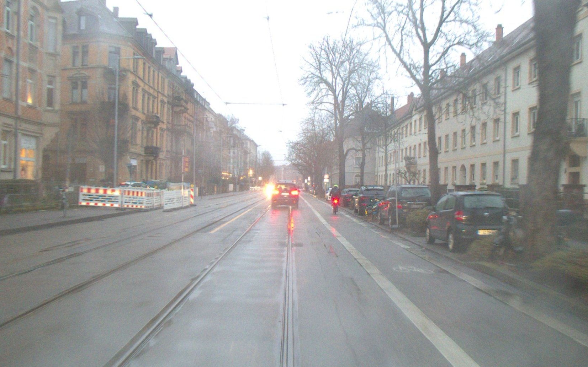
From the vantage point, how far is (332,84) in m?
49.7

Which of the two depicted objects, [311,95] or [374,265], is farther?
[311,95]

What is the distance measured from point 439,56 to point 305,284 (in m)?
11.8

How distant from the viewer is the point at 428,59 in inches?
818

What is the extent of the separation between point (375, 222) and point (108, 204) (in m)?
14.0

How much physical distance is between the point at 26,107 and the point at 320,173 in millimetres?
44056

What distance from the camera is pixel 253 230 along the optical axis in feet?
64.6

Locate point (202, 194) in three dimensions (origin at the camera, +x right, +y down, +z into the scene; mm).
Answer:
(-11084, 1250, 69986)

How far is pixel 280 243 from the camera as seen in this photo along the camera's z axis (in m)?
15.3

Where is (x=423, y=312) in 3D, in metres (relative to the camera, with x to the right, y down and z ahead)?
(1.68, 1.59, 7.41)

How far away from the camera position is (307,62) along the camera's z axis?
51735 millimetres

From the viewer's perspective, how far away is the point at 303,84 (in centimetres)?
5112

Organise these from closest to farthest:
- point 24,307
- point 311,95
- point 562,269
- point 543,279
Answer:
point 24,307 < point 562,269 < point 543,279 < point 311,95

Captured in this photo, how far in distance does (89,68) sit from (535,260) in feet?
181

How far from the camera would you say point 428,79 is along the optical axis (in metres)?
20.9

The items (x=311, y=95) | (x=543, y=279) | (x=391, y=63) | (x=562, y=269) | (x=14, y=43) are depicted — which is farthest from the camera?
(x=311, y=95)

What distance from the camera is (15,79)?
1391 inches

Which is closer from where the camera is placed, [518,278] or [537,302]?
[537,302]

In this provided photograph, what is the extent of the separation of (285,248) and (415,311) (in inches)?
279

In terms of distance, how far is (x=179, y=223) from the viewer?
3119 cm

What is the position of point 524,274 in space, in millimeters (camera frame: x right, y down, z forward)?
(4182, 1580, 10375)

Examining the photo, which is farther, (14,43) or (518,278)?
(14,43)

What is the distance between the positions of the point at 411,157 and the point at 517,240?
5947 cm
